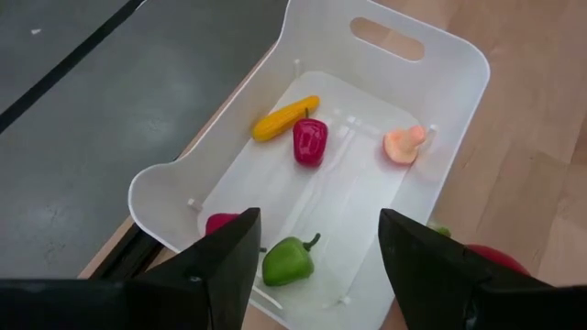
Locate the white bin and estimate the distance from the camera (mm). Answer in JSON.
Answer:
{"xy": [459, 101], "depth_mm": 197}

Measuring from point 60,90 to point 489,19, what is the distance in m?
1.521

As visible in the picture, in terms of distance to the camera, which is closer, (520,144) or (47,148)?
(520,144)

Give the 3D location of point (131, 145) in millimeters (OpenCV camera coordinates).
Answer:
(-633, -88, 1137)

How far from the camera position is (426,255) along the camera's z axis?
0.243 ft

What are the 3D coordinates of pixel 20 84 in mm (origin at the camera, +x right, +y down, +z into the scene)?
(-1156, -351, 1234)

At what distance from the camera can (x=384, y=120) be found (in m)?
0.254

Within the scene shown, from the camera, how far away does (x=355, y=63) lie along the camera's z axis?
245 mm

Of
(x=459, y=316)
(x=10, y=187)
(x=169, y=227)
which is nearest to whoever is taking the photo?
(x=459, y=316)

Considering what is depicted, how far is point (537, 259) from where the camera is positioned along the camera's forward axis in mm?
214

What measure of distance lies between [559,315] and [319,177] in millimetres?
195

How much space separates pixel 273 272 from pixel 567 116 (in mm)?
285

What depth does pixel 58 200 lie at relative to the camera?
1065 millimetres

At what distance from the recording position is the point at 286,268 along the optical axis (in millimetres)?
188

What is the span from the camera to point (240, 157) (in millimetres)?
241

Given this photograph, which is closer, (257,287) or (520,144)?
(257,287)

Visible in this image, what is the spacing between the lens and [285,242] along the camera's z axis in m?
0.193

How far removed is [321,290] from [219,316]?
155mm
